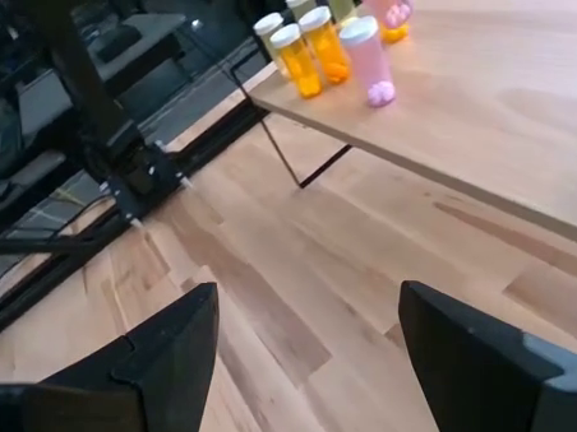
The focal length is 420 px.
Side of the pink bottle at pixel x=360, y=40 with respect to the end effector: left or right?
Pretty sure it's right.
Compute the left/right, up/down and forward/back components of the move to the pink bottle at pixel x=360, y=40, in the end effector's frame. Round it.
Measured from the fingertips in the end effector's frame, the pink bottle at pixel x=360, y=40 lies 5 cm right, 8 cm up and 22 cm forward.
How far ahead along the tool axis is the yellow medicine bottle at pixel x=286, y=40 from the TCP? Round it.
The yellow medicine bottle at pixel x=286, y=40 is 28 cm ahead.
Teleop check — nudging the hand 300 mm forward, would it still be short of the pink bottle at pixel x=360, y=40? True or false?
false
